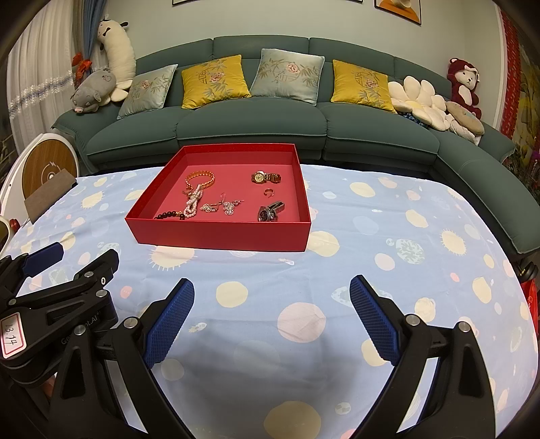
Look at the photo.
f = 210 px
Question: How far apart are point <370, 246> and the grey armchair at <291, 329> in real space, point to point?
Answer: I'd need a view that shows the grey armchair, and this one doesn't.

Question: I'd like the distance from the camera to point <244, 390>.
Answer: About 133 mm.

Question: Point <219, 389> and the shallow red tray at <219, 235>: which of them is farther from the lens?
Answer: Probably the shallow red tray at <219, 235>.

